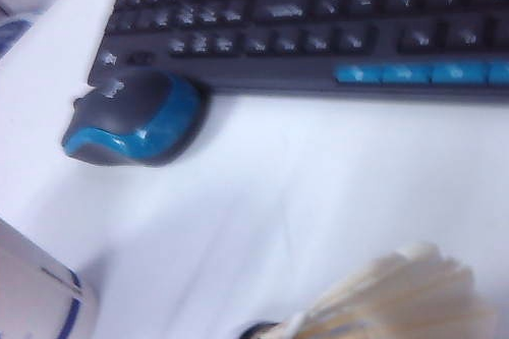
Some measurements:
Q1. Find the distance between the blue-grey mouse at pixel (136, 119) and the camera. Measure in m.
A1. Close to 0.239 metres.

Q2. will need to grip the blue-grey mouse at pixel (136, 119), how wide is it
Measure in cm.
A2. Just about 5.0 centimetres.

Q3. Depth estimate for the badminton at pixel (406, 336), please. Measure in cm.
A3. 12.9 centimetres.

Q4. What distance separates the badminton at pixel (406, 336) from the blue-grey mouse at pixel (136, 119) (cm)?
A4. Straight line: 17.6 centimetres.

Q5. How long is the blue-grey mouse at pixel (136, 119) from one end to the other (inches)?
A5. close to 2.9 inches

